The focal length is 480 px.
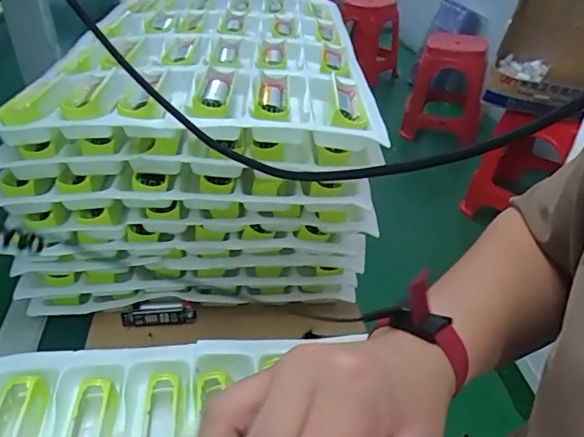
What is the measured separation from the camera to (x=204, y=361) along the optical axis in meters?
0.377

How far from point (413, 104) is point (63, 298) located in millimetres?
2397

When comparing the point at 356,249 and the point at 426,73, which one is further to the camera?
the point at 426,73

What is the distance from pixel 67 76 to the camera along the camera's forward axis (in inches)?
17.19

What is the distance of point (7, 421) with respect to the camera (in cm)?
34.0

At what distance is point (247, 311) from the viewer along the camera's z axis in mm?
459

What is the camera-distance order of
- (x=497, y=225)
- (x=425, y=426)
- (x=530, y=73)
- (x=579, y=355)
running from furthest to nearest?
(x=530, y=73), (x=497, y=225), (x=579, y=355), (x=425, y=426)

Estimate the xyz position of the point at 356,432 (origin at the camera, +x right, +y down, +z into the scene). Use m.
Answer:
(0.025, 0.084, 0.191)

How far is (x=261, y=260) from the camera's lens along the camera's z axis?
0.430 metres

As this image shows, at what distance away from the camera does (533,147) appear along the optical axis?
2027 mm

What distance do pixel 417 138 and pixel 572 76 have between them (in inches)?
43.35

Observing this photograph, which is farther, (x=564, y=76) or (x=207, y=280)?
(x=564, y=76)

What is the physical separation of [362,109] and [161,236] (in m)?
0.199

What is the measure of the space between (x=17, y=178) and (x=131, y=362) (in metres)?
0.176

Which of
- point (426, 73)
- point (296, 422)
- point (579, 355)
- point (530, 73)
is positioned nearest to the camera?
point (296, 422)

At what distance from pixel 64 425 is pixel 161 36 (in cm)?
39.7

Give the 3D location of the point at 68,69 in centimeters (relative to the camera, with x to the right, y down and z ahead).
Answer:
(-21.4, -14.3, 45.3)

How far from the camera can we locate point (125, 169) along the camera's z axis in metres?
0.392

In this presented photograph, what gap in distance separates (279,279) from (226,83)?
18.2 centimetres

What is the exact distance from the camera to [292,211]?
40.5 centimetres

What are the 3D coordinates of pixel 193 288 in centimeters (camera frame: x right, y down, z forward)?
(-9.3, 6.6, 45.1)

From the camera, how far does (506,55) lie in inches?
71.58

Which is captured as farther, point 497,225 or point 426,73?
point 426,73
